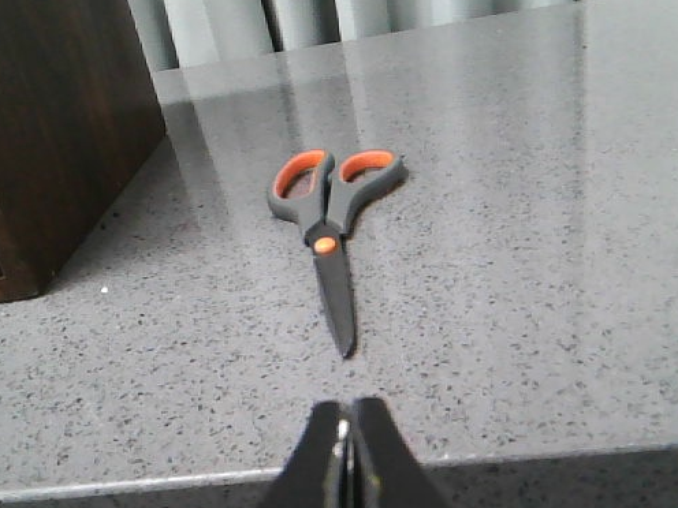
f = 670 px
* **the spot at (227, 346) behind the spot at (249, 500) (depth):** 6.1 centimetres
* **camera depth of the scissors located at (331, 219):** 33.9 centimetres
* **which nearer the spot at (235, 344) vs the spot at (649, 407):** the spot at (649, 407)
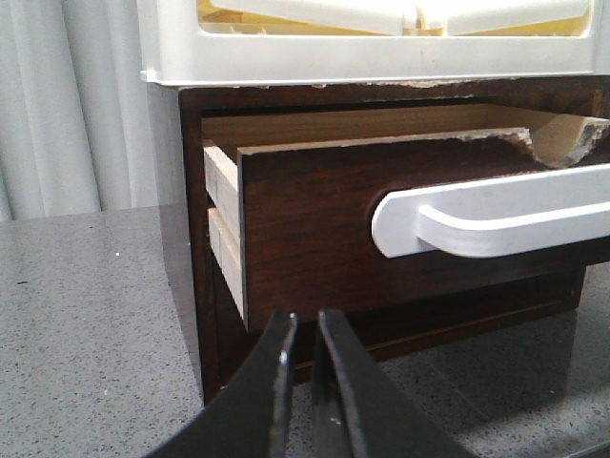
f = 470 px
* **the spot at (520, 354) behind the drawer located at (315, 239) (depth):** 17.9 centimetres
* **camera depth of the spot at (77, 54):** 72.0 centimetres
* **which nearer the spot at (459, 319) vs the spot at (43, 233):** the spot at (459, 319)
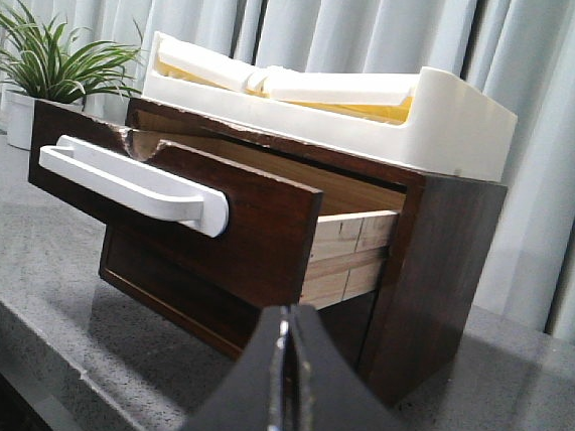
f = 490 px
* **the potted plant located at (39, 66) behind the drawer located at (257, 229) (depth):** 88.3 centimetres
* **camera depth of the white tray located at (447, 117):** 37.7 centimetres
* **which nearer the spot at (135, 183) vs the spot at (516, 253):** the spot at (135, 183)
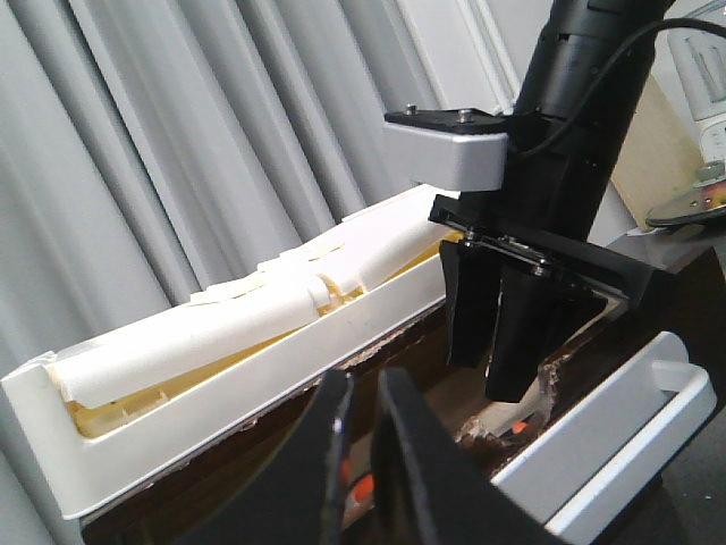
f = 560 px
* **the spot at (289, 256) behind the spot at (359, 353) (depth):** 14.6 centimetres
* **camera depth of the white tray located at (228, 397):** 29.3 centimetres
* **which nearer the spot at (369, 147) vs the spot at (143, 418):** the spot at (143, 418)
